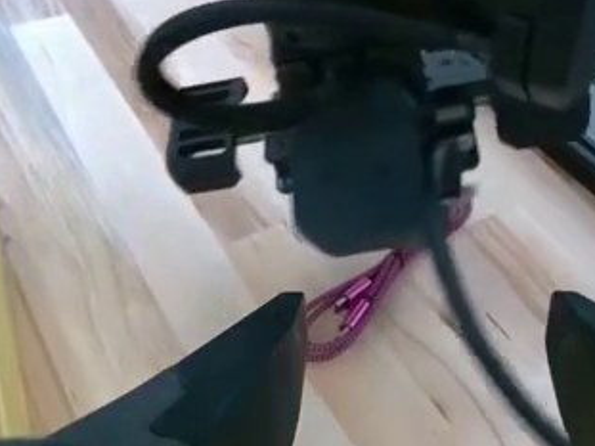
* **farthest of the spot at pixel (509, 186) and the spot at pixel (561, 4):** The spot at pixel (509, 186)
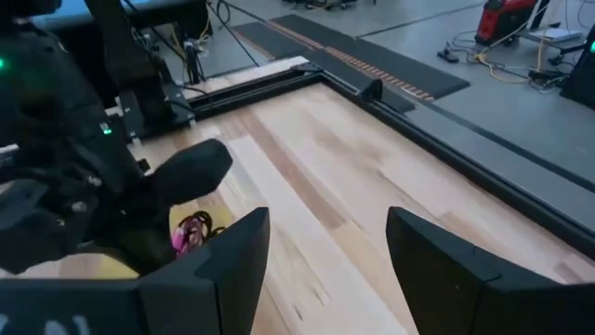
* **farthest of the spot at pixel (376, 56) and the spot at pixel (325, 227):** The spot at pixel (376, 56)
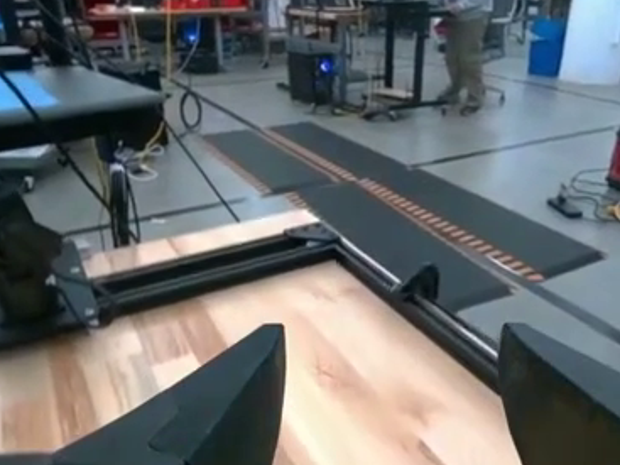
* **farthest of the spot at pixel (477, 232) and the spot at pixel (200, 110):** The spot at pixel (200, 110)
